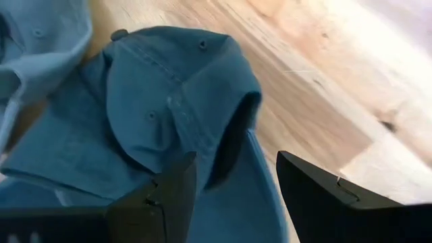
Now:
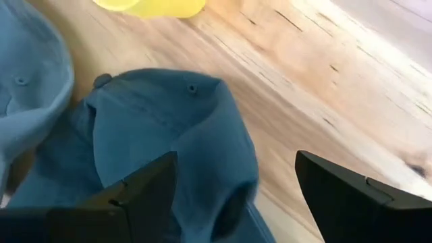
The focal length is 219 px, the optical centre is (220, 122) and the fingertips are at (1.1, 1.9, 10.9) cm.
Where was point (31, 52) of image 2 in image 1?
[51, 6]
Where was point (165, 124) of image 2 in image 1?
[173, 78]
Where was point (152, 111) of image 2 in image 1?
[163, 66]
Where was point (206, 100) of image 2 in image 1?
[214, 54]
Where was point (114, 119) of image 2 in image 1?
[128, 69]
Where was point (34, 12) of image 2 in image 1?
out of view
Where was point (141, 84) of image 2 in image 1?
[156, 39]
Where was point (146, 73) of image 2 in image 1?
[162, 30]
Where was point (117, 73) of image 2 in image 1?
[134, 29]
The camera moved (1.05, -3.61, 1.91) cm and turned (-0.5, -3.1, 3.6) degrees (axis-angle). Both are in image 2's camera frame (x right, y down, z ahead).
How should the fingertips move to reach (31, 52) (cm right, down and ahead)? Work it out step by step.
In image 1: (51, 6)
Lens distortion: small
Without the rotation = (51, 6) rotated by (0.5, 3.1, -3.6) degrees = (62, 18)
Disparity in y = 18 - 52 = -34 px
Pixels from centre = 18 - 122 = -104 px
Depth = (focal length * move down - pixels from centre * move ahead) / disparity = (219 * (-3.61) - (-104) * 1.91) / (-34) = (-790.59 - (-198.64)) / (-34) = -591.95 / (-34) = 17.4 cm
Right of the camera: about -15.2 cm
Down from the camera: about -5.6 cm
Offset = (right, down, depth) - fingertips = (-15.2, -5.6, 17.4) - (1.1, 1.9, 10.9) = (-16.3, -7.5, 6.5) cm
Would closing now pinch that exact spot? no
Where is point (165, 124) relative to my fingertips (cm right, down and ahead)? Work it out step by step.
In image 1: (173, 78)
Lens distortion: small
Without the rotation = (173, 78) rotated by (0.5, 3.1, -3.6) degrees = (182, 79)
Disparity in y = 79 - 124 = -45 px
Pixels from centre = 79 - 122 = -43 px
Depth = (focal length * move down - pixels from centre * move ahead) / disparity = (219 * (-3.61) - (-43) * 1.91) / (-45) = (-790.59 - (-82.13)) / (-45) = -708.46 / (-45) = 15.7 cm
Right of the camera = (x - centre x) * depth / focal length = (165 - 220) * 15.7 / 219 = -3.9 cm
Down from the camera = (y - centre y) * depth / focal length = (124 - 122) * 15.7 / 219 = 0.1 cm
Offset = (right, down, depth) - fingertips = (-3.9, 0.1, 15.7) - (1.1, 1.9, 10.9) = (-5.0, -1.8, 4.8) cm
Would closing now pinch that exact spot? no
